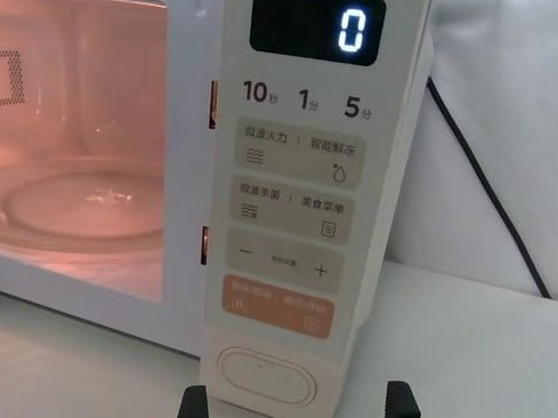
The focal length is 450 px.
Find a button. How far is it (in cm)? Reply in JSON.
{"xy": [266, 376], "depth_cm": 24.8}
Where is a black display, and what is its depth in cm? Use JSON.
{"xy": [316, 25], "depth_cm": 17.4}
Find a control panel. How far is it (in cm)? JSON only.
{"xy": [310, 200], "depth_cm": 20.1}
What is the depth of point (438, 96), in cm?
43.3
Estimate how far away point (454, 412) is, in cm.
30.2
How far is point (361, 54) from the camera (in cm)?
17.3
